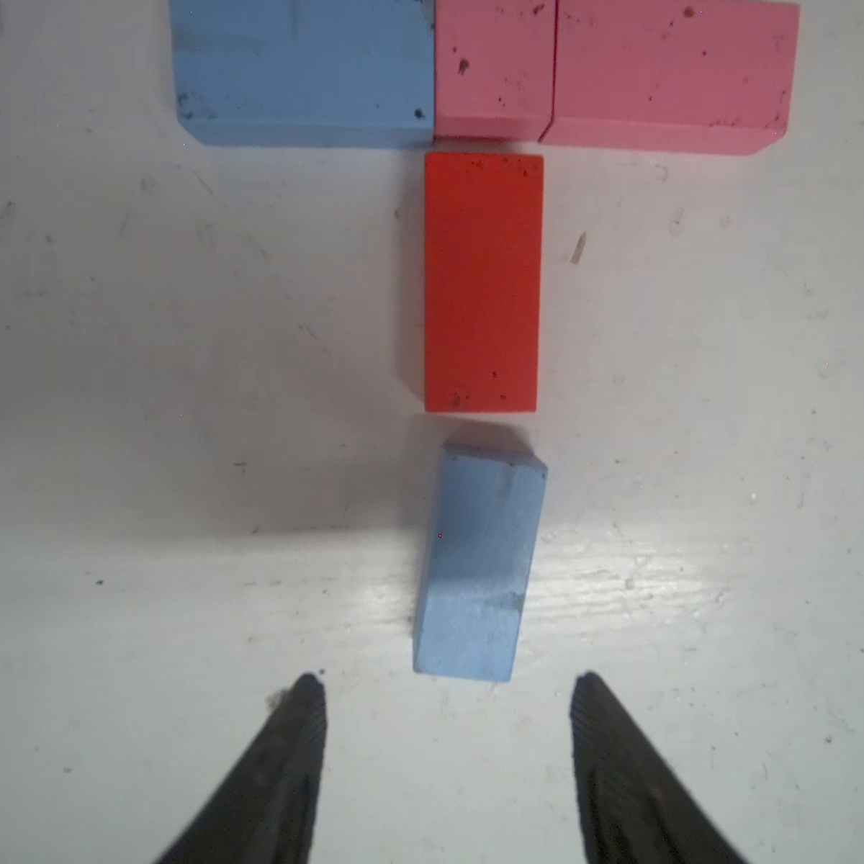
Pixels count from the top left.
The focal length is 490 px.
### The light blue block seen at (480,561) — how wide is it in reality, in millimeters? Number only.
29

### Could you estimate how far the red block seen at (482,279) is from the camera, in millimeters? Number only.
123

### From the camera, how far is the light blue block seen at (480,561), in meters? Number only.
0.134

